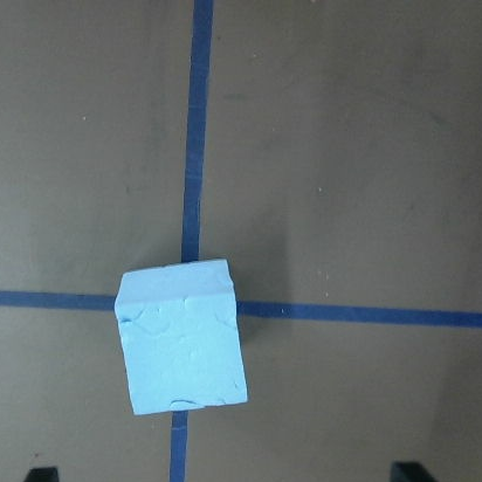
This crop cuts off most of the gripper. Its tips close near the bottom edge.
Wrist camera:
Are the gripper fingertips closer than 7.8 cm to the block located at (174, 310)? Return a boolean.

False

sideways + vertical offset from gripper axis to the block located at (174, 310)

Left: 1.5 cm and up: 3.1 cm

